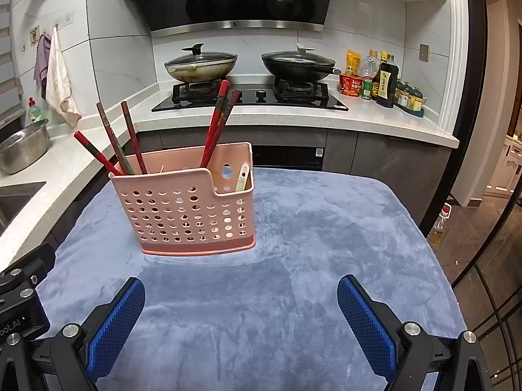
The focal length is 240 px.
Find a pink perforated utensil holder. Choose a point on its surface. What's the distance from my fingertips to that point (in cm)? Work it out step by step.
Where the fingertips would meet: pixel (243, 278), depth ≈ 12.9 cm
Pink perforated utensil holder: pixel (185, 209), depth ≈ 30.1 cm
Forward = object depth - fingertip depth = 30.1 - 12.9 = 17.2 cm
Right of the fingertips ≈ -7.3 cm
Down from the fingertips ≈ -4.2 cm
Total distance = √(forward² + right² + down²) = √(17.2² + (-7.3)² + (-4.2)²) = 19.2 cm
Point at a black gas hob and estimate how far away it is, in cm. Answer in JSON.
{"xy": [279, 94], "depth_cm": 90.3}
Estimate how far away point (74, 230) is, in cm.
41.4
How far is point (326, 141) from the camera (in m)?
0.789
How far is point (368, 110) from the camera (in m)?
0.829
